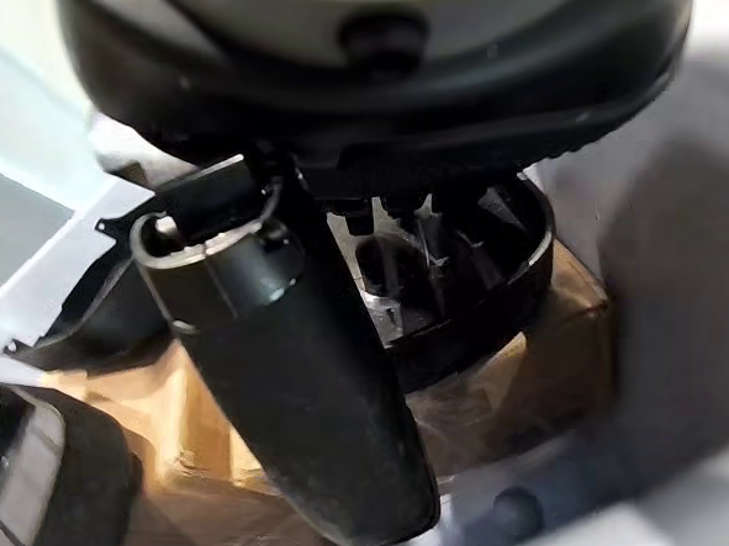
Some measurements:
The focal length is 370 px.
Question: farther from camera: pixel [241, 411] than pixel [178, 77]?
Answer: Yes.

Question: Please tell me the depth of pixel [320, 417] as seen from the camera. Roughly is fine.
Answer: 8 cm.

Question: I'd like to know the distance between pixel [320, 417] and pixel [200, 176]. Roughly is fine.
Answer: 5 cm.

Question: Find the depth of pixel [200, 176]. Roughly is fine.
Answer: 6 cm.

